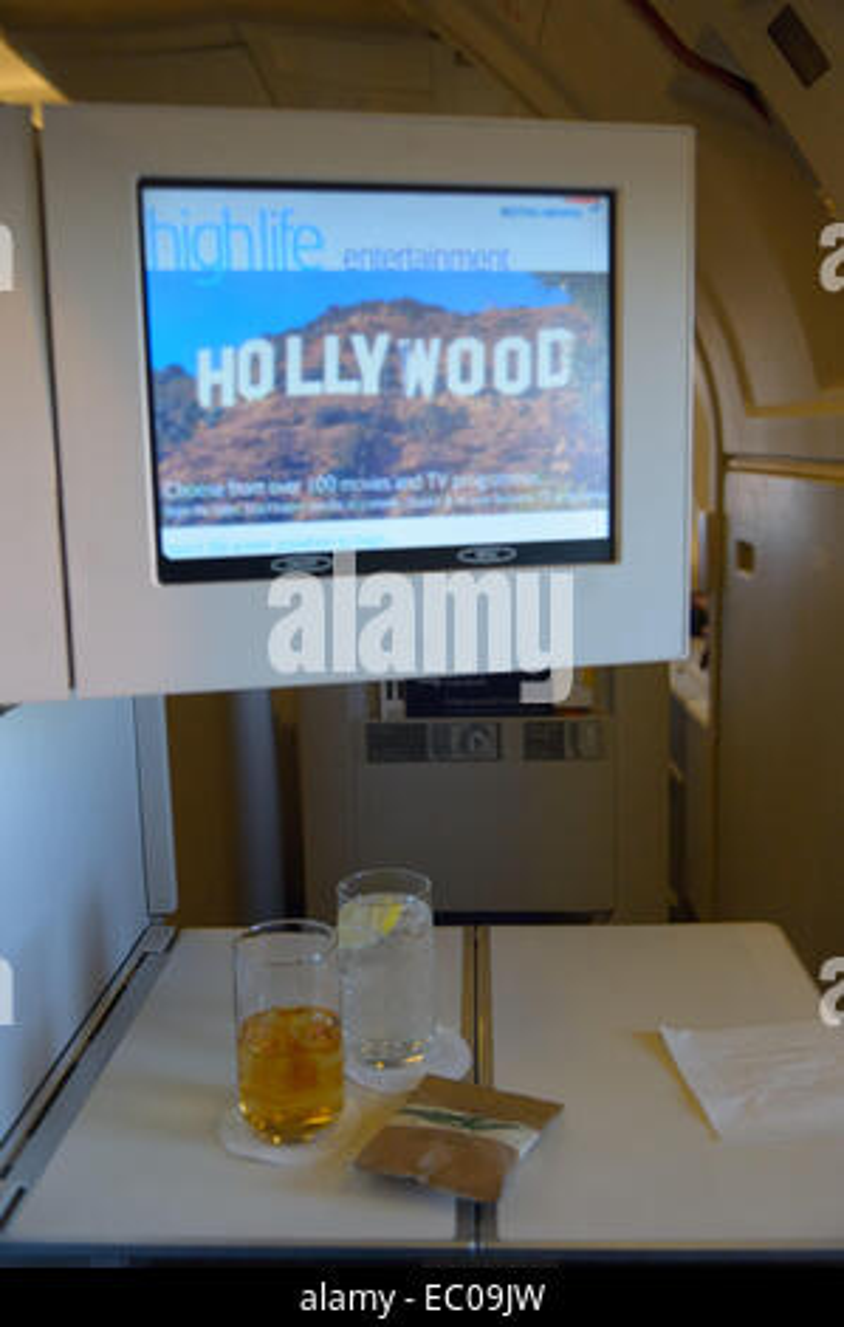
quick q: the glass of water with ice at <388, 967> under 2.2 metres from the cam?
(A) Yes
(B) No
A
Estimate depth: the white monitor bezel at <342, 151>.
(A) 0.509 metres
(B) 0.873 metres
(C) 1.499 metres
B
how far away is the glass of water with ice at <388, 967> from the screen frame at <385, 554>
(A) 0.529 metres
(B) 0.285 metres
B
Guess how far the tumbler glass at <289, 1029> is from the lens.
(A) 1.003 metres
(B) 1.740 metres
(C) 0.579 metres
A
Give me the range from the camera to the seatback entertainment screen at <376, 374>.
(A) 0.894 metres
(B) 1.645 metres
A
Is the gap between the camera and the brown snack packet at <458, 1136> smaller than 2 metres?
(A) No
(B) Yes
B
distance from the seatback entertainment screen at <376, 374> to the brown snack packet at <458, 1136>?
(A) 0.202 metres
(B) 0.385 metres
B
